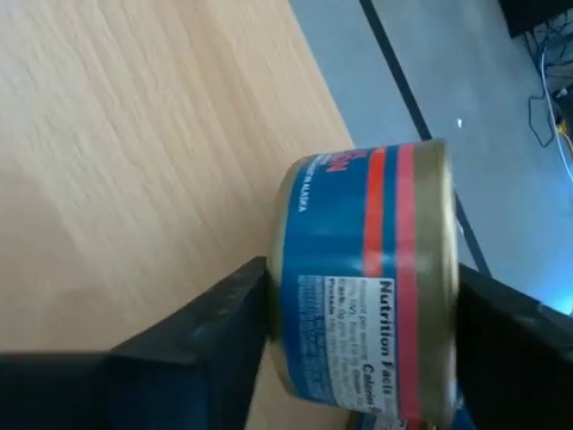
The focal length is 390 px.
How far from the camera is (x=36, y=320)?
0.374ft

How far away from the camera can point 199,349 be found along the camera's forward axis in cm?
6.2

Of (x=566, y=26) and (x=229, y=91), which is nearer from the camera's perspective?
(x=229, y=91)

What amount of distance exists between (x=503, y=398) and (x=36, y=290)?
4.79 inches

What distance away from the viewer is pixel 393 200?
0.087 meters

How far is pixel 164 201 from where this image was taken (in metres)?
0.137

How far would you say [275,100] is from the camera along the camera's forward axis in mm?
167

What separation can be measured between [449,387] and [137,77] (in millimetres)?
135

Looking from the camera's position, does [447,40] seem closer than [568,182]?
Yes

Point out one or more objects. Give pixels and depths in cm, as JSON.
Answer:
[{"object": "gold rims", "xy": [277, 300], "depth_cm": 9.4}]

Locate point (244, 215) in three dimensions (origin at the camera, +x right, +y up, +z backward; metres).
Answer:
(-0.016, 0.000, -0.152)

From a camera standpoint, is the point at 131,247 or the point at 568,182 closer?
the point at 131,247

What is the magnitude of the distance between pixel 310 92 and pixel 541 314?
0.138m

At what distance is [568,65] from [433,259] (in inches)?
111.18

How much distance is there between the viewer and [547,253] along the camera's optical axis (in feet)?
5.933

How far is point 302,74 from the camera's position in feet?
0.581

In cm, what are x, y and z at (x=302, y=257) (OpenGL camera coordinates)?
(0.4, -1.0, -9.1)

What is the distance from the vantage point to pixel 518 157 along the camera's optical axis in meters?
1.812
